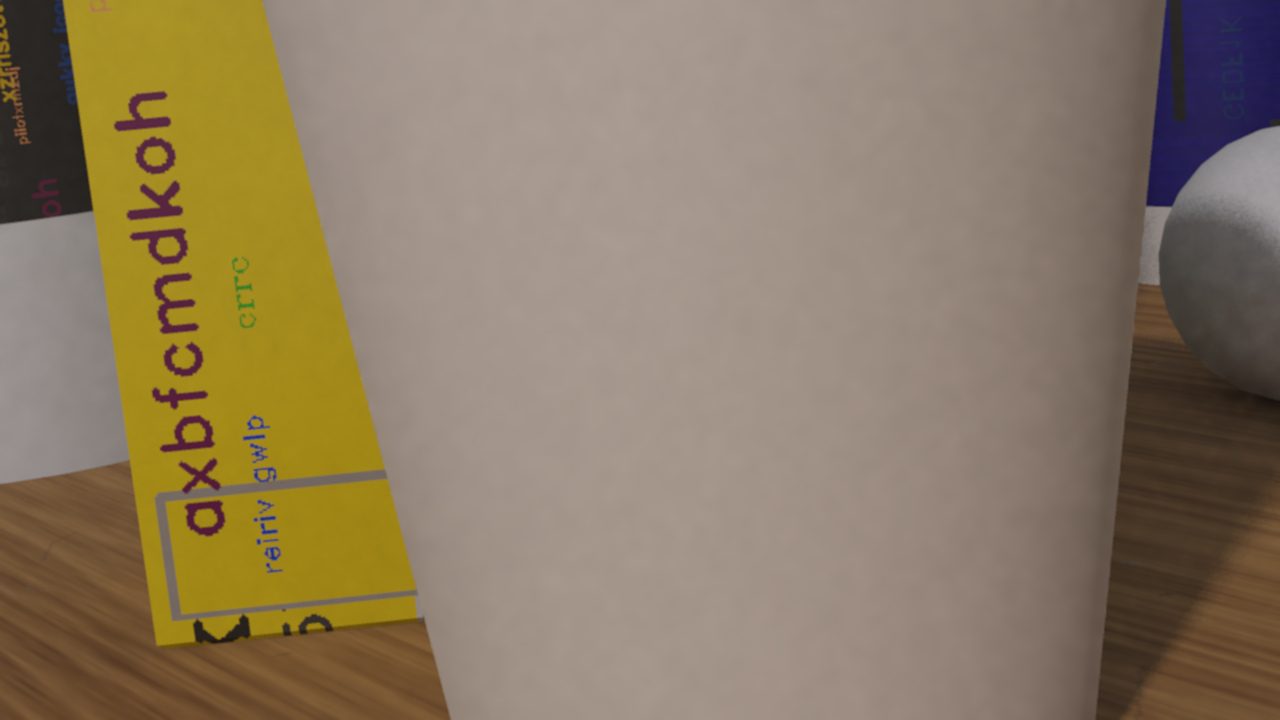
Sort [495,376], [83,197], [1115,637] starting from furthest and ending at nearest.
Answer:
1. [83,197]
2. [1115,637]
3. [495,376]

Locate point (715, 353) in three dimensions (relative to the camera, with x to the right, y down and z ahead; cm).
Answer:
(0.6, 0.0, 15.3)

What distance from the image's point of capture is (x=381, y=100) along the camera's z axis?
0.517ft

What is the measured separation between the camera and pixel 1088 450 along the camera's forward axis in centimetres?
17.1

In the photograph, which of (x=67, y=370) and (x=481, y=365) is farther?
(x=67, y=370)

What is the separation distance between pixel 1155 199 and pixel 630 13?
266 mm

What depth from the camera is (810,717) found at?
164mm

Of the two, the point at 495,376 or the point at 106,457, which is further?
the point at 106,457

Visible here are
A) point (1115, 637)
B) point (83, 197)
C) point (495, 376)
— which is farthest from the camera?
point (83, 197)

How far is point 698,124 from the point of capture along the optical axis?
0.484 ft

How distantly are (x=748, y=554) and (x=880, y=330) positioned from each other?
0.02 meters

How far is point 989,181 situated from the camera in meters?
0.15

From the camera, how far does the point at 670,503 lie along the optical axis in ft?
0.52

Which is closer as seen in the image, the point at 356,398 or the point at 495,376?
the point at 495,376

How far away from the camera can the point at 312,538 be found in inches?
9.38

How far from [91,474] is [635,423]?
0.19m

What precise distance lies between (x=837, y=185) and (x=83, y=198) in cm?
20.1

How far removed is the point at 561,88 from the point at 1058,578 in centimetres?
5.9

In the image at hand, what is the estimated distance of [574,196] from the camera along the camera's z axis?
15.1 cm

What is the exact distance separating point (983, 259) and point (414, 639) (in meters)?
0.10

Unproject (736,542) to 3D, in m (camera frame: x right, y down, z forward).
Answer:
(0.007, 0.014, 0.159)

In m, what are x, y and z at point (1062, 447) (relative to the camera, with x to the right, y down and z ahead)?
(0.034, 0.007, 0.167)

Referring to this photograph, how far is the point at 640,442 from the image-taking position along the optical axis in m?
0.16
